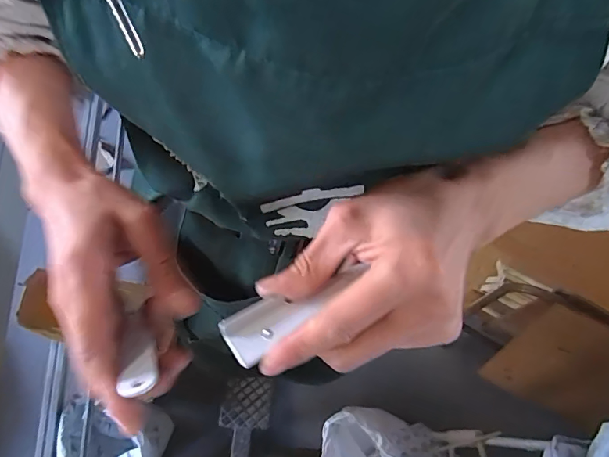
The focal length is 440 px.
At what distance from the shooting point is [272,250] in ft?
1.235

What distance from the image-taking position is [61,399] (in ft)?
3.645

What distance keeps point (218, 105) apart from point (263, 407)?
3.361 ft

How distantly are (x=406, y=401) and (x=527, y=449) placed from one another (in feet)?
1.185

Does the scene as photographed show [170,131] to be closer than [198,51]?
No

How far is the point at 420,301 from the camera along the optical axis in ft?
0.594

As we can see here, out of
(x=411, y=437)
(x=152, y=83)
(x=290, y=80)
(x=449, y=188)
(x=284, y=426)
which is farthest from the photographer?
(x=284, y=426)

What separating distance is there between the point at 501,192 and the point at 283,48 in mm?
146

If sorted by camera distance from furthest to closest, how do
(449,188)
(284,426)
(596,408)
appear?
(284,426), (596,408), (449,188)

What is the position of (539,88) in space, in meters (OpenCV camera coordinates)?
(0.096, -0.056, 0.193)

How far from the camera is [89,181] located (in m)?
0.250

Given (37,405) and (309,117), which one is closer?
(309,117)

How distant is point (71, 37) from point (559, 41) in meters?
0.202

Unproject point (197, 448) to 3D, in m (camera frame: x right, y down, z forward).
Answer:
(-0.293, 0.601, 1.130)

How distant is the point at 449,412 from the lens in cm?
113.2

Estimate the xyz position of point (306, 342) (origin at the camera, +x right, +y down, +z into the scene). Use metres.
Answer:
(0.000, 0.051, 0.190)

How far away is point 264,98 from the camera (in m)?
0.182

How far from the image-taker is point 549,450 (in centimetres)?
43.6

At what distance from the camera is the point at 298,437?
113.4 cm

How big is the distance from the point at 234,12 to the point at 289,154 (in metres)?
0.063

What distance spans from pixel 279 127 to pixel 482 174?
0.369 feet

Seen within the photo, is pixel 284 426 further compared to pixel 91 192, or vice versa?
pixel 284 426

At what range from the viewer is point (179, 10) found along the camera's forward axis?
0.170 meters
